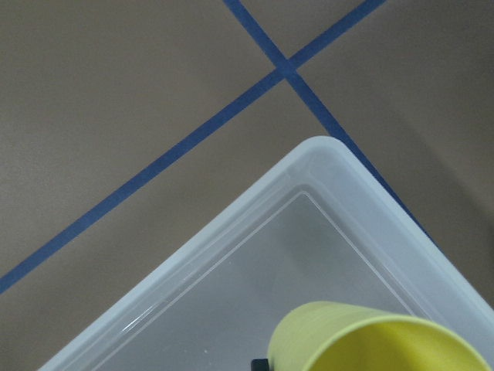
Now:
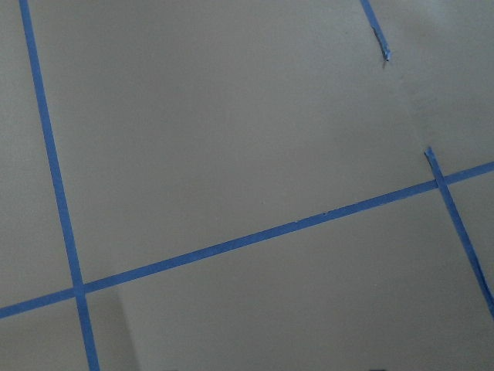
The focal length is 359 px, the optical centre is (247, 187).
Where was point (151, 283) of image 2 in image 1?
[373, 23]
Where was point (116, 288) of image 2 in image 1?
[331, 47]
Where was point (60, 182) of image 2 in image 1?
out of view
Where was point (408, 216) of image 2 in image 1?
out of view
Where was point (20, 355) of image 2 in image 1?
[247, 171]
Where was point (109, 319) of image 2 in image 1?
[340, 86]
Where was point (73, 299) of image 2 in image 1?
[282, 81]
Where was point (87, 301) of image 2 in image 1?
[300, 76]
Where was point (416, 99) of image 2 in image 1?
out of view
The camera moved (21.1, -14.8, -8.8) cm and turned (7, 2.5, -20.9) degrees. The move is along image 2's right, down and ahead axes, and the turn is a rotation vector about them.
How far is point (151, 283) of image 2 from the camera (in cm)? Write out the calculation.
Match in image 1: (373, 23)
Lens distortion: small
Corrected for the turn = (373, 23) rotated by (-7, -2.5, 20.9) degrees = (391, 124)
Parallax in x = 391 − 151 = 240 px
Pixels from centre = 391 − 247 = 144 px
Depth = (focal length × move right − pixels from centre × move ahead) / parallax = (359 × 21.1 − 144 × (-8.8)) / 240 = (7574.9 − (-1267.2)) / 240 = 8842.1 / 240 = 36.8 cm
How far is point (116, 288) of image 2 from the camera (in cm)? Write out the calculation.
Match in image 1: (331, 47)
Lens distortion: small
Corrected for the turn = (331, 47) rotated by (-7, -2.5, 20.9) degrees = (347, 130)
Parallax in x = 347 − 116 = 231 px
Pixels from centre = 347 − 247 = 100 px
Depth = (focal length × move right − pixels from centre × move ahead) / parallax = (359 × 21.1 − 100 × (-8.8)) / 231 = (7574.9 − (-880)) / 231 = 8454.9 / 231 = 36.6 cm
